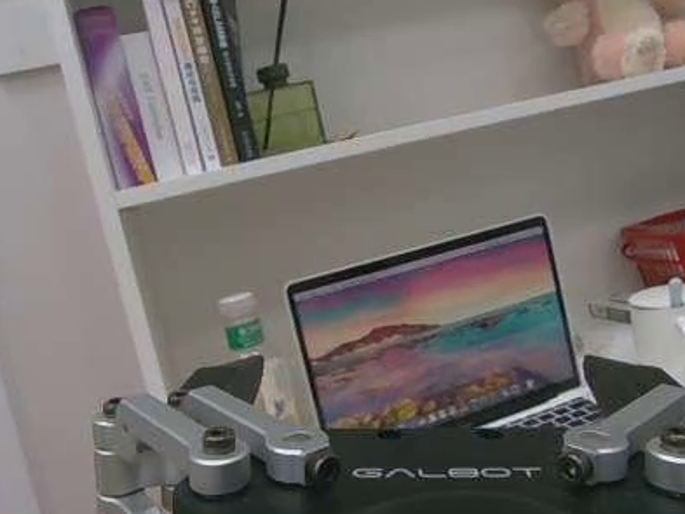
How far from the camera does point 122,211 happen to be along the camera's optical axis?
0.749 meters

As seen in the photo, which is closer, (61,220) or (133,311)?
(133,311)

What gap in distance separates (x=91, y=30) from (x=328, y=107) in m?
0.354

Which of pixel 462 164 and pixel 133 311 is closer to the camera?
pixel 133 311

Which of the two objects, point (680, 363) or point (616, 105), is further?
point (616, 105)

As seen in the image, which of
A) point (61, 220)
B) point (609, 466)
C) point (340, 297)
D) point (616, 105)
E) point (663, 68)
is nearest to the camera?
point (609, 466)

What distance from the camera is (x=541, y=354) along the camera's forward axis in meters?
0.763

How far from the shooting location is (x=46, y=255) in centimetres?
95.0

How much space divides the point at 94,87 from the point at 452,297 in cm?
45.3

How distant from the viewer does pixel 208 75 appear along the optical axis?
78.2 cm

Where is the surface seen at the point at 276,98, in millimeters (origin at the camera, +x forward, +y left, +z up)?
(862, 83, 200)

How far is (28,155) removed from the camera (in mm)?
935

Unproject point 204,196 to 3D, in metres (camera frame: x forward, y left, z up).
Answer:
(0.975, 0.191, 0.086)

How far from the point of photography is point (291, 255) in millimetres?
1008

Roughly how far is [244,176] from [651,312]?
0.464m

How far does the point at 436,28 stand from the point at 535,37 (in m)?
0.170

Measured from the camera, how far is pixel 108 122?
2.531 feet

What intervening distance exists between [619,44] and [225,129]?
534 mm

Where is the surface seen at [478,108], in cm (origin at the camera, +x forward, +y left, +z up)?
(105.1, -21.2, 23.1)

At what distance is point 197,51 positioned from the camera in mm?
777

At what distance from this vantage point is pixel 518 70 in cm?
106.2

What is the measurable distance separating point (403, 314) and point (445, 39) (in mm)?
511

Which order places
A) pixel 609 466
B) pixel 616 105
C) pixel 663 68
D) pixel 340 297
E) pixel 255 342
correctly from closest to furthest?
pixel 609 466, pixel 340 297, pixel 255 342, pixel 663 68, pixel 616 105
